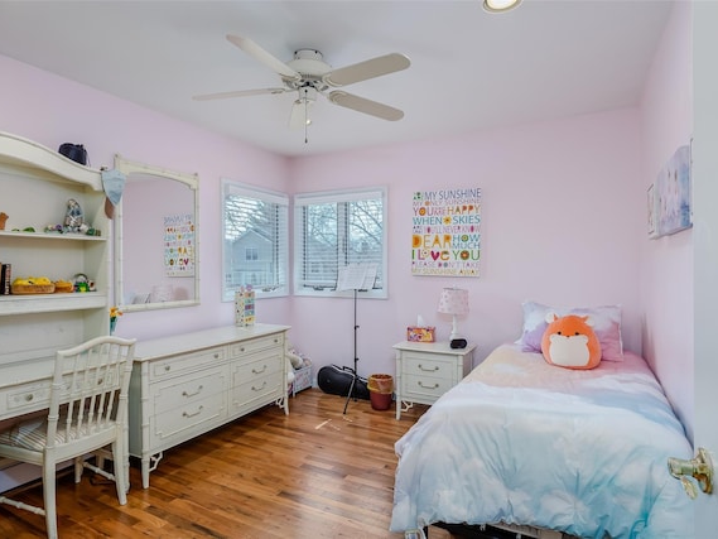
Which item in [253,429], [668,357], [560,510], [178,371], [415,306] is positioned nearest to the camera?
[560,510]

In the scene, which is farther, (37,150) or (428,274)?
(428,274)

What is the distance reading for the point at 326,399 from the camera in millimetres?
4097

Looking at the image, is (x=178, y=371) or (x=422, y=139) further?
(x=422, y=139)

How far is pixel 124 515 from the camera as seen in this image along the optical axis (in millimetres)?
2165

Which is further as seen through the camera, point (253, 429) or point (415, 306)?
point (415, 306)

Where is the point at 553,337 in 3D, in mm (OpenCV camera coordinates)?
(1250, 438, 2672)

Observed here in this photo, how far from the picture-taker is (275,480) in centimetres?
254

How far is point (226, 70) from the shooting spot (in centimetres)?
248

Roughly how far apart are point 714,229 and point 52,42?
9.51 ft

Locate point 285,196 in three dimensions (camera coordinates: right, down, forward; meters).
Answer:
(-0.81, -0.81, 4.55)

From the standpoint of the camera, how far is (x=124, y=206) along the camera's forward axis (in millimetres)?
2907

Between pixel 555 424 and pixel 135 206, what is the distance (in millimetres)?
2971

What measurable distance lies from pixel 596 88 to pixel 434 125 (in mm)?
1193

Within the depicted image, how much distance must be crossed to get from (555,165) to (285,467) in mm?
3088

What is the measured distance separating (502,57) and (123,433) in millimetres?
3033

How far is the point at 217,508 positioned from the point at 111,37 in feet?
8.44

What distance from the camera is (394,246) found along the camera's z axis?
4096mm

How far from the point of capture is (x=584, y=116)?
328 cm

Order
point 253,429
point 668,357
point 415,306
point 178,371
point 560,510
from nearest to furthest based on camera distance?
point 560,510 → point 668,357 → point 178,371 → point 253,429 → point 415,306

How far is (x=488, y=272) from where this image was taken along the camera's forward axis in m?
3.66

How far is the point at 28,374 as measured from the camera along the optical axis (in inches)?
81.2

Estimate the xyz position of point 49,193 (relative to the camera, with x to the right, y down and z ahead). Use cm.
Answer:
(-189, -46, 249)
